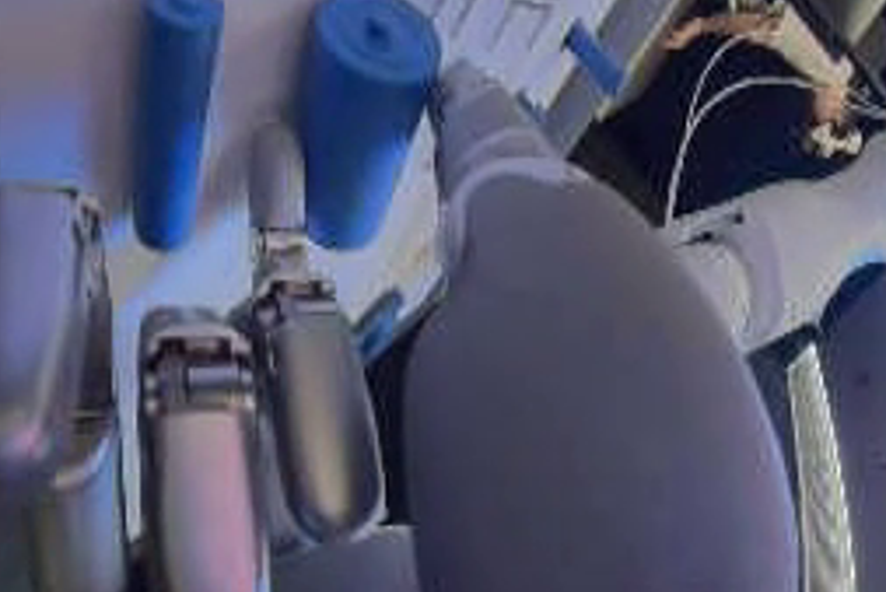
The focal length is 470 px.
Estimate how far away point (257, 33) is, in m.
0.104
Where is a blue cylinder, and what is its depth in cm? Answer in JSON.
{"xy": [372, 61], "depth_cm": 11.0}
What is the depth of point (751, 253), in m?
0.331
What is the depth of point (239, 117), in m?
0.119
